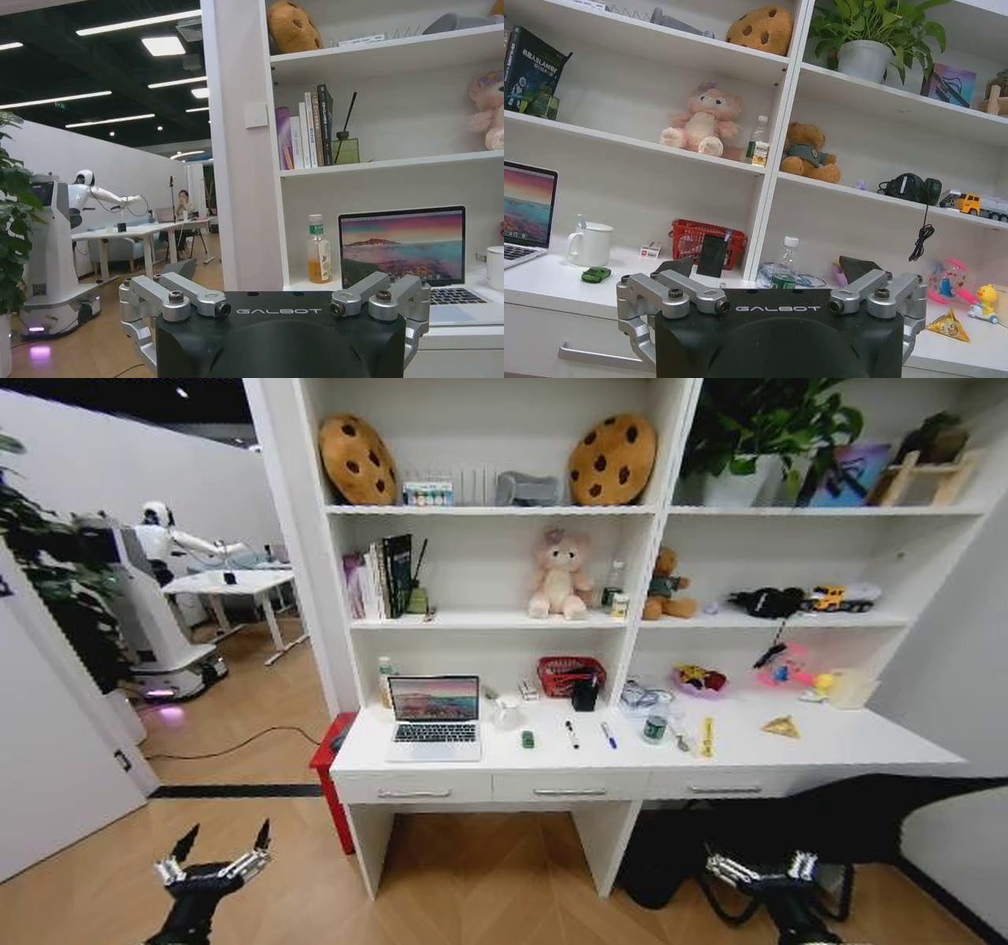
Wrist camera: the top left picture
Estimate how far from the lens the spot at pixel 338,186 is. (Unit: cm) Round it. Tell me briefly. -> 113cm or so.
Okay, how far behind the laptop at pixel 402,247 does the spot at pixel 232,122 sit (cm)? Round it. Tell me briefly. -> by 43cm
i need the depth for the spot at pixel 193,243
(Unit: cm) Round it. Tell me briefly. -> Roughly 532cm.
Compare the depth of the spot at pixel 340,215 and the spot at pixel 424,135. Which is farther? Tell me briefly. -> The spot at pixel 424,135 is the farther one.
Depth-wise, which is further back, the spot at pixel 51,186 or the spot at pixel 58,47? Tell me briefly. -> Looks like the spot at pixel 58,47.
